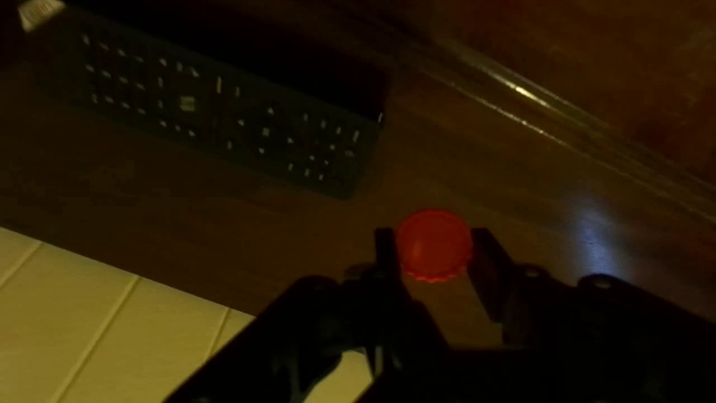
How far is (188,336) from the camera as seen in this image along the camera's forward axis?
33.1 cm

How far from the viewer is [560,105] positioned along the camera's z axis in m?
0.20

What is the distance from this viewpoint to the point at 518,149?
0.22m

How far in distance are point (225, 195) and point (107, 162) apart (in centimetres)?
7.8

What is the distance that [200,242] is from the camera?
0.989ft

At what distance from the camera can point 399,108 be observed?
0.687 ft

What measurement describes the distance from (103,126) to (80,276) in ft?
0.51

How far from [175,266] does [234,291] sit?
0.165ft

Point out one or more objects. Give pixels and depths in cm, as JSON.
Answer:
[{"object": "long black remote", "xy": [224, 106], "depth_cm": 18.8}]

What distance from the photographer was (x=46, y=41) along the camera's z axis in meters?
0.18

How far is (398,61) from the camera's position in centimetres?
19.5

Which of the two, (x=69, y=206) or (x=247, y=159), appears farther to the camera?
(x=69, y=206)

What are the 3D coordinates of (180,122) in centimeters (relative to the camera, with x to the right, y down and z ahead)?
(-8.6, -3.9, 19.7)

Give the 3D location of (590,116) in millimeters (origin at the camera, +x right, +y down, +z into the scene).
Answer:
(115, -44, 205)

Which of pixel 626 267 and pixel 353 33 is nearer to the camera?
pixel 353 33

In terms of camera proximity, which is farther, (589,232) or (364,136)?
(589,232)

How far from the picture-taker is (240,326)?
1.136 feet

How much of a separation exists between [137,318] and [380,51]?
28.3 cm
